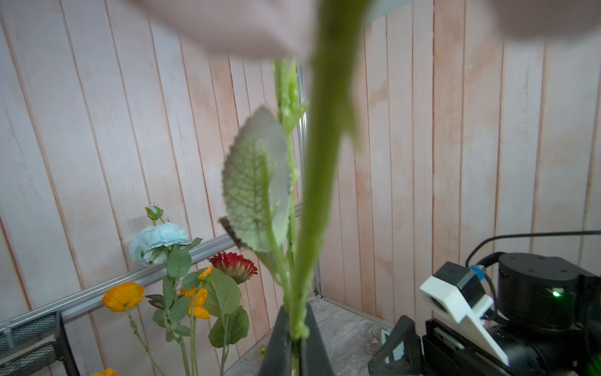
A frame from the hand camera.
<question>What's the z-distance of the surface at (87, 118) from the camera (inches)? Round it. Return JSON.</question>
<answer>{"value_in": 16}</answer>
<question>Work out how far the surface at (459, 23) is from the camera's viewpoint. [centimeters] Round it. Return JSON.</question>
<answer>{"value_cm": 52}</answer>
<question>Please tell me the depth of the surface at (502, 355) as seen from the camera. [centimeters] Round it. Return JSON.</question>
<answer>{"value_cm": 20}</answer>
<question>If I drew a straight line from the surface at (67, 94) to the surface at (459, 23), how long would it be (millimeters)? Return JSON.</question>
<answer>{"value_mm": 877}</answer>
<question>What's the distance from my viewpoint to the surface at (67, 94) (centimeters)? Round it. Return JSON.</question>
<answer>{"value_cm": 40}</answer>
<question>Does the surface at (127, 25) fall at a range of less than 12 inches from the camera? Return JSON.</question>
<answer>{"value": false}</answer>
